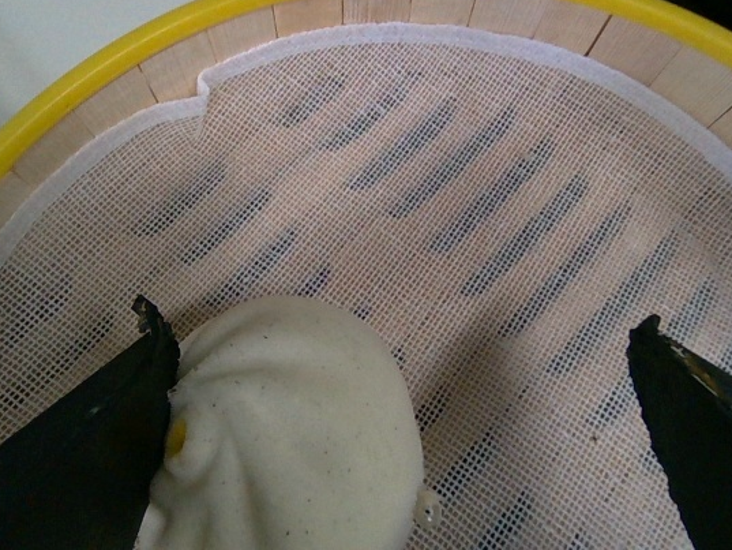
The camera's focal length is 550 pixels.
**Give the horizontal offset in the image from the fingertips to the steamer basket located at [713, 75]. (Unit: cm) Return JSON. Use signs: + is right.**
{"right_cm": 7.5}

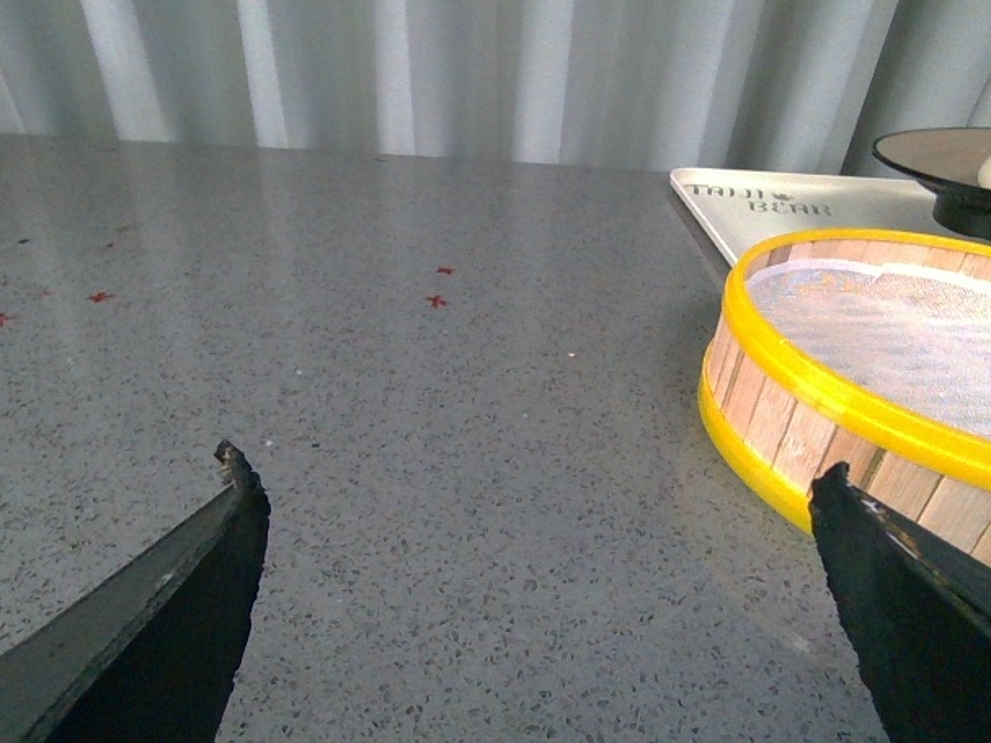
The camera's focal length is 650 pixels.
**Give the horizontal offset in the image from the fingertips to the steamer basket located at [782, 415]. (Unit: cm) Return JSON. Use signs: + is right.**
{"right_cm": 11.4}

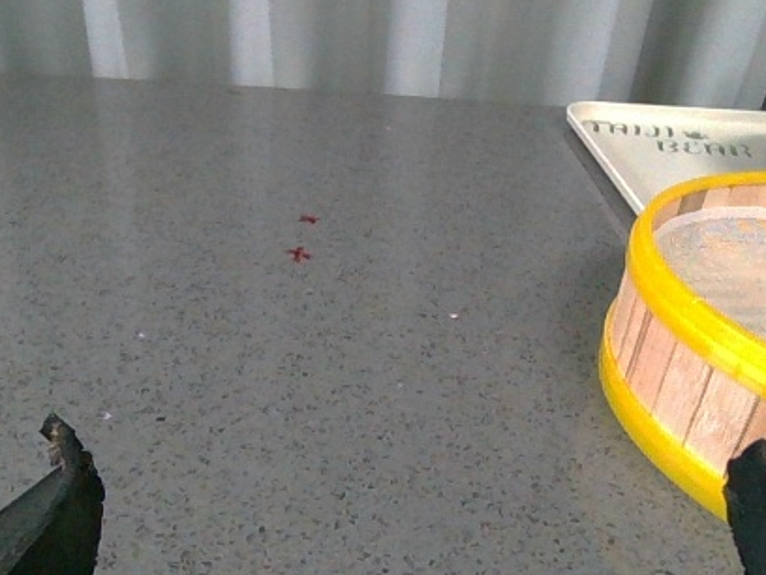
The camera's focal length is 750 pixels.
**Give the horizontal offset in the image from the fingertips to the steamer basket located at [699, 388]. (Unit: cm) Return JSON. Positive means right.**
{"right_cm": 11.5}

